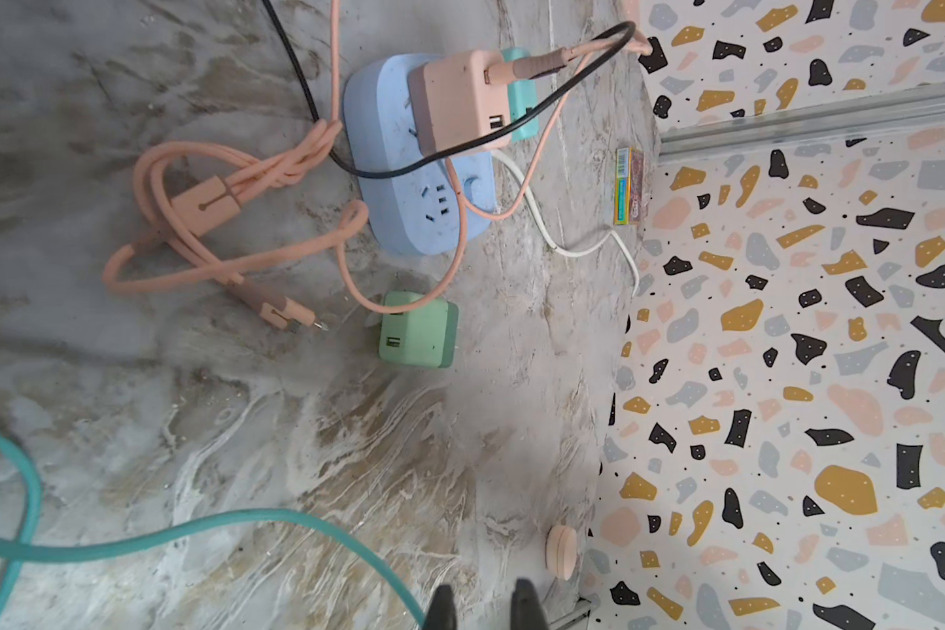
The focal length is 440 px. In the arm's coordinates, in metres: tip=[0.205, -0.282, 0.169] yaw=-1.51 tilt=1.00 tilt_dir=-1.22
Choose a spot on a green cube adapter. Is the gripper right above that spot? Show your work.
Green cube adapter: at (418, 328)
Going straight down, the gripper lands at: (157, 441)
Gap right in the picture ≈ 0.131 m
Gap up in the picture ≈ 0.027 m
Picture right, in the arm's axes = (cos(yaw), sin(yaw)) = (cos(-1.51), sin(-1.51)) = (0.061, -0.998)
Picture up, in the arm's axes = (-sin(yaw), cos(yaw)) = (0.998, 0.061)
Move = gap right · picture right + gap up · picture up = 0.131 · (0.061, -0.998) + 0.027 · (0.998, 0.061) = (0.035, -0.129) m
Goal = tip + move = (0.205, -0.282) + (0.035, -0.129) = (0.240, -0.411) m
Distance to move = √(0.035² + (-0.129)²) = 0.134 m
Lined up (within 0.02 m)? 0.134 ≥ 0.02, so no
